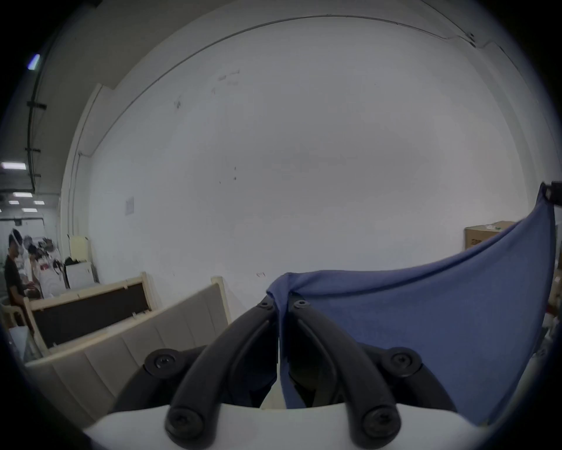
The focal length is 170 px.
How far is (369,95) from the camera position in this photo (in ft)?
2.310

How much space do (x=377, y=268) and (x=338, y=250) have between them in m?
0.231

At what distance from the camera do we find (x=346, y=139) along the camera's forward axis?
760 mm

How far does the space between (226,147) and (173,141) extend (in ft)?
1.848

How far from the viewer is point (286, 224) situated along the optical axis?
848mm

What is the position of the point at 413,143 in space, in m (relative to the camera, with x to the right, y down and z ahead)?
(0.739, -0.459, 0.659)

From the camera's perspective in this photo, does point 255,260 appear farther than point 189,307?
Yes

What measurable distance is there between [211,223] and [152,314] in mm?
615

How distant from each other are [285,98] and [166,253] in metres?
1.360

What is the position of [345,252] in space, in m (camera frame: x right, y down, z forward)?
(0.319, 0.131, 0.779)

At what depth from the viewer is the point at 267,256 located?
0.876 m

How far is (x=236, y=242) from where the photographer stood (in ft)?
3.007

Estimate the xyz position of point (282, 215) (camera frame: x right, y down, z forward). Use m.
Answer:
(0.006, -0.051, 0.852)

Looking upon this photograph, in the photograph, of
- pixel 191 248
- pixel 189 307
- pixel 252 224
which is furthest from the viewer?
pixel 191 248

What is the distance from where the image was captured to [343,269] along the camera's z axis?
2.567ft

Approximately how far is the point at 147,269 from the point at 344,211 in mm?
1609

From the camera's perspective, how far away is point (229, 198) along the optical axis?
3.026 ft

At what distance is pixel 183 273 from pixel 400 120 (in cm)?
170.3

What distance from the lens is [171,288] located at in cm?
106.5

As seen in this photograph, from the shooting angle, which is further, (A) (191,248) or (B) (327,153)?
(A) (191,248)

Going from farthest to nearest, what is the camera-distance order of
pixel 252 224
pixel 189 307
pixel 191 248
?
pixel 191 248 > pixel 252 224 > pixel 189 307

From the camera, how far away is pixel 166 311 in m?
0.514

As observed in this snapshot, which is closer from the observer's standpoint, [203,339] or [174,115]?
[203,339]
